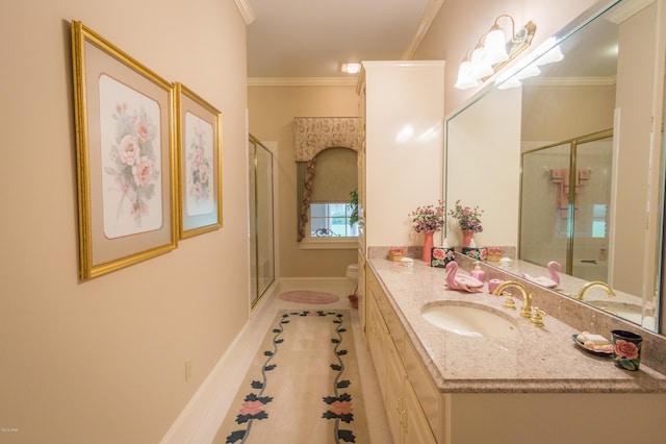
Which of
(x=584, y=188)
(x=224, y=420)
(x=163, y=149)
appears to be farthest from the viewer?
(x=224, y=420)

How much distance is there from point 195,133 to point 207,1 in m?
0.91

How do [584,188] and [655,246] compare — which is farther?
[584,188]

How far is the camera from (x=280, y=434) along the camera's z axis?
1.79 metres

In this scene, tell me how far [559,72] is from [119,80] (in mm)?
1747

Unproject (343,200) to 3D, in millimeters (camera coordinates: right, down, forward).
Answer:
(159, -311, 4629)

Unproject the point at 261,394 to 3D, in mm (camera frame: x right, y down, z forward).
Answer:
(-483, 1168, 2152)

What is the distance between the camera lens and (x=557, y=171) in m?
1.36

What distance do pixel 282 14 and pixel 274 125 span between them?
1.75m

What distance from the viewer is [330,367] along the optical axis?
251 cm

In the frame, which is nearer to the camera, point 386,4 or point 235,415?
point 235,415

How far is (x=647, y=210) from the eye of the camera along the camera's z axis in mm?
929

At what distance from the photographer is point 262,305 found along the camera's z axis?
3635 millimetres

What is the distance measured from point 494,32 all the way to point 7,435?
2.43 m

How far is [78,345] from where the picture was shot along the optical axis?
3.27ft

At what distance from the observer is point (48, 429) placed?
89 centimetres

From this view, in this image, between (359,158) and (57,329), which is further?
(359,158)

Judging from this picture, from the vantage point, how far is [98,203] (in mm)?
1071

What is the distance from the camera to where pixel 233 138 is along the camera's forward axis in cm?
261

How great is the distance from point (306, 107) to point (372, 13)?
5.90ft

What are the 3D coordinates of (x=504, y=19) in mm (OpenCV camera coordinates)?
(922, -1090, 1709)

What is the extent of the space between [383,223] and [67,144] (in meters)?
2.09

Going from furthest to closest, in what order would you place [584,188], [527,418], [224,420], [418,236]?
[418,236], [224,420], [584,188], [527,418]
